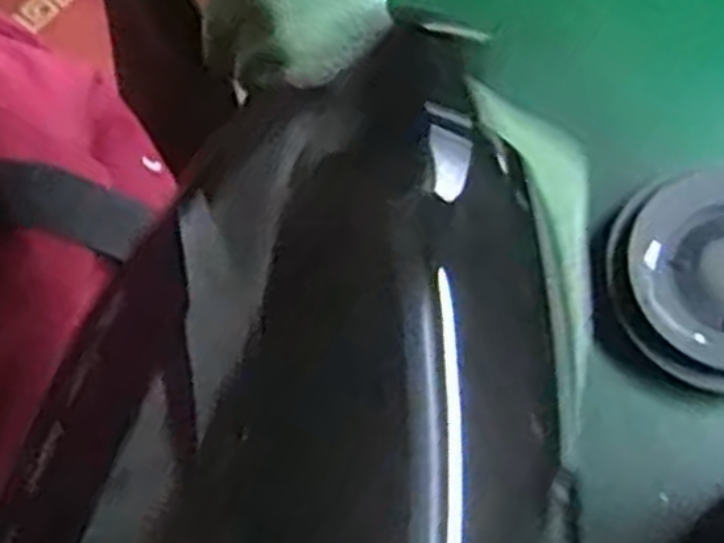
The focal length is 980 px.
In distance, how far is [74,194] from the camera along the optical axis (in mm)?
422

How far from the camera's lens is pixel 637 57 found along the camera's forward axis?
602 mm

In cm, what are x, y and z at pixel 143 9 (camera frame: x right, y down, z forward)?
(-22.6, -27.1, 102.3)

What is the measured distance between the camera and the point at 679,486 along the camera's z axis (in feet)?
1.588

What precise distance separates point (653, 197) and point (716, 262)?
4.8cm

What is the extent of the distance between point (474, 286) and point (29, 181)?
0.780 ft

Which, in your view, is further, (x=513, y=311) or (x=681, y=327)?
(x=681, y=327)

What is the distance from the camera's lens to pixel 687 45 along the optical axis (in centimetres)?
59.1

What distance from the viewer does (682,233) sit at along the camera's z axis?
0.509m

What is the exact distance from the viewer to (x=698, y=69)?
1.934ft

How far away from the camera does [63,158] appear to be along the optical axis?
1.399 ft

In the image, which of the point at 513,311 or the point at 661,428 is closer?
the point at 513,311

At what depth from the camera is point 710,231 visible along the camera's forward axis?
1.671 ft

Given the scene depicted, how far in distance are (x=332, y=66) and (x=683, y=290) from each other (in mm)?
296

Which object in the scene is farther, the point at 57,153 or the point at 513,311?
the point at 57,153

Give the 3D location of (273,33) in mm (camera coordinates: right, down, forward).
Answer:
(-24, -63, 262)

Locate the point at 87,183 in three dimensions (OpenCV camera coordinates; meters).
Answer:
(-0.119, -0.038, 0.429)

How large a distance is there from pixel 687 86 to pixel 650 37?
38 mm

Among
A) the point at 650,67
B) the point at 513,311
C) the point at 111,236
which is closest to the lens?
the point at 513,311

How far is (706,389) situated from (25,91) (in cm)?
35.5

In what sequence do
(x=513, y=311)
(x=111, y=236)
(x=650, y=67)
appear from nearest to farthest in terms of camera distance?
(x=513, y=311) → (x=111, y=236) → (x=650, y=67)

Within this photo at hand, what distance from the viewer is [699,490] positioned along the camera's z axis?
1.589 feet

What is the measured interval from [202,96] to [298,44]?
79.1cm
